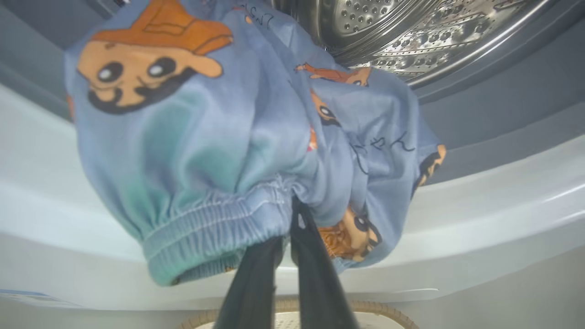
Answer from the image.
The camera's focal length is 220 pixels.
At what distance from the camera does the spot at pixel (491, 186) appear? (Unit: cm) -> The spot at pixel (491, 186) sits about 14.4 cm away.
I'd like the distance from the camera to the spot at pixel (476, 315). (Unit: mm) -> 372 mm or so.
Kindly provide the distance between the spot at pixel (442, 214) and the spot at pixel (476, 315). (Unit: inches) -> Around 14.7 in.
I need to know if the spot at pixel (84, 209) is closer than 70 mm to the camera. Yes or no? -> No.
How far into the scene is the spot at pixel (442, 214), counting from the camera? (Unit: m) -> The camera is 0.164 m from the spot at pixel (442, 214).
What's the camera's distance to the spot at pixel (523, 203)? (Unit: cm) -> Close to 15.0 cm.
